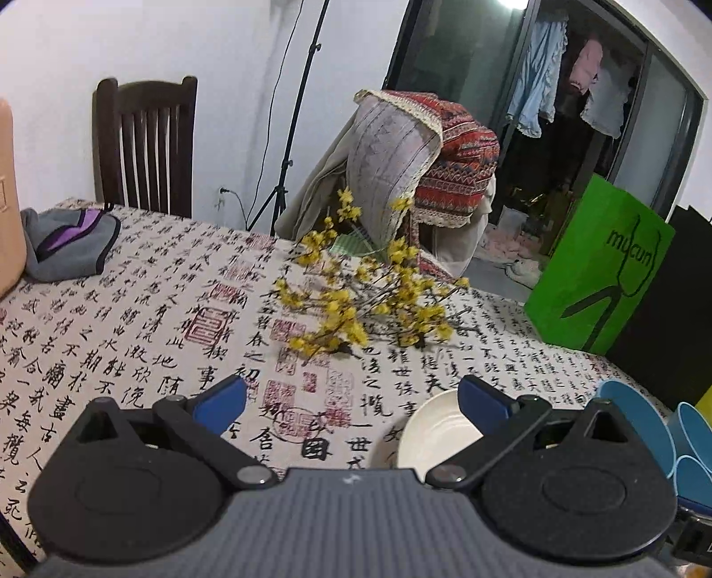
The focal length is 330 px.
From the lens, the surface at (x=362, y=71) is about 55.2 inches away.
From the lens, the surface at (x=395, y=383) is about 13.2 inches away.
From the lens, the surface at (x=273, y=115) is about 56.5 inches away.
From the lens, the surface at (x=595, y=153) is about 98.8 inches away.
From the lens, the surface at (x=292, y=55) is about 49.6 inches away.
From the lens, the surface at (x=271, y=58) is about 51.3 inches away.
